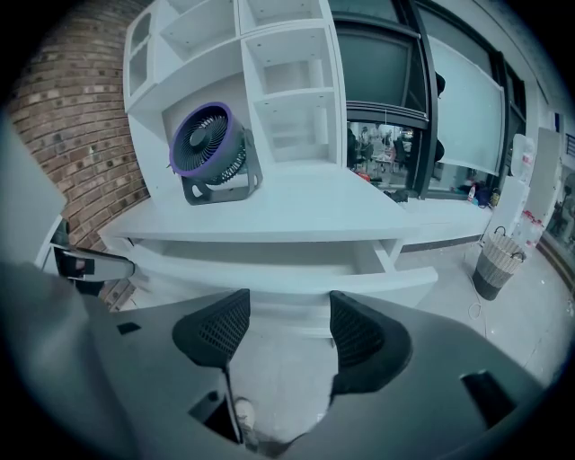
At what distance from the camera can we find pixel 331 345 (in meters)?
0.577

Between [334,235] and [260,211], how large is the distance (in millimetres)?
108

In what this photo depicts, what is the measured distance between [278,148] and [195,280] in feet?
2.152

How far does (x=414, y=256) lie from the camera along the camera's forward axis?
2.991ft

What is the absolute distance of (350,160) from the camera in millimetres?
1085

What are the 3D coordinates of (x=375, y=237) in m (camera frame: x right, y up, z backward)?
(0.092, -0.013, -0.131)

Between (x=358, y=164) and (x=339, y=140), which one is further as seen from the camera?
(x=358, y=164)

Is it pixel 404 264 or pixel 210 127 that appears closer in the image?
pixel 210 127

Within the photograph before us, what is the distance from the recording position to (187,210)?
240mm

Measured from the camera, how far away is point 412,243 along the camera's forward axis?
885 millimetres

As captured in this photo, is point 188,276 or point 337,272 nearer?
point 188,276

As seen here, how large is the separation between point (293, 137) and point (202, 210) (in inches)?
25.19

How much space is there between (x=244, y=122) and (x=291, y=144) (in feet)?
0.921

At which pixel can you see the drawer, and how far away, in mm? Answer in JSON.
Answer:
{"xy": [278, 267], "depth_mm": 262}

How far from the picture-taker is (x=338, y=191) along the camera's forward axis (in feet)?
0.746

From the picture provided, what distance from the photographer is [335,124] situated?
0.354m

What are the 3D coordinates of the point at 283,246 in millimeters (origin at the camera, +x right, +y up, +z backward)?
(-13, -49, -314)

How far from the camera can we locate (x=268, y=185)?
1.006 ft
